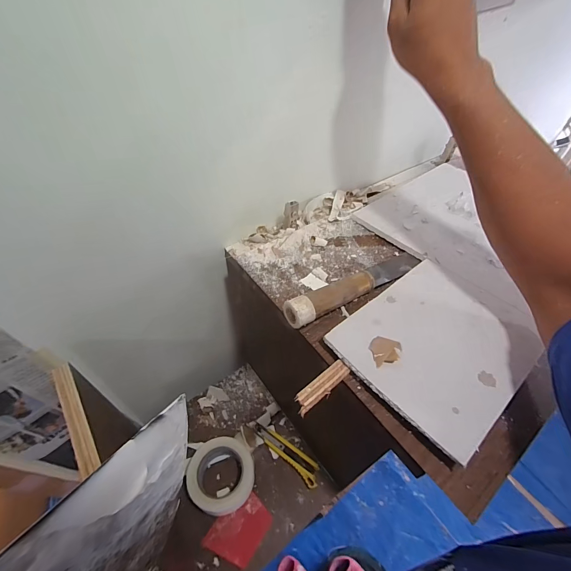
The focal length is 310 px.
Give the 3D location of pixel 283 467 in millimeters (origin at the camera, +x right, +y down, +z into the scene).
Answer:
(-4, 357, 600)

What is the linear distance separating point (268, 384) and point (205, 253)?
35.0 cm

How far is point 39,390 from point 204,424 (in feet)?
1.012

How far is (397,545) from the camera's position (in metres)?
1.497

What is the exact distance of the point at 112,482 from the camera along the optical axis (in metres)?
0.190

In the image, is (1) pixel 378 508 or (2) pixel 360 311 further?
(1) pixel 378 508

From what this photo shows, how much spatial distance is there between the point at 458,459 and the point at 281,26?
0.475m

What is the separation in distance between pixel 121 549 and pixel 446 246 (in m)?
0.507

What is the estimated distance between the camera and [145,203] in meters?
0.419

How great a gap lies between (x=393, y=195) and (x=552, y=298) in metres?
0.336

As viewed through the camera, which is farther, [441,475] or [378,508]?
[378,508]

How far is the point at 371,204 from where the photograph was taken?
54.7 centimetres

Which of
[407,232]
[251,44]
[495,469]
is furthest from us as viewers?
[407,232]

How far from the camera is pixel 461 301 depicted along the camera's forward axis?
1.290 ft

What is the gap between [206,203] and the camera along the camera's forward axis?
1.477 feet

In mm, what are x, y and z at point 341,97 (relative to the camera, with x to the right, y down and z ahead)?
(85, -282, 460)

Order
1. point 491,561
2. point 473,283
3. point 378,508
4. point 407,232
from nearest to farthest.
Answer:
point 491,561 → point 473,283 → point 407,232 → point 378,508

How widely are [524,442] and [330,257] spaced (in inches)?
12.07

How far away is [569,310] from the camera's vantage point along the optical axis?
0.281m

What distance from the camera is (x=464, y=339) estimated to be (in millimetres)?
354

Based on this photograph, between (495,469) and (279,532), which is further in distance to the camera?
(279,532)

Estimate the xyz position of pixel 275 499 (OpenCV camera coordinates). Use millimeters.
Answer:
(-19, 395, 565)

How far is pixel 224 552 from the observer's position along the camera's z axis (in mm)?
511
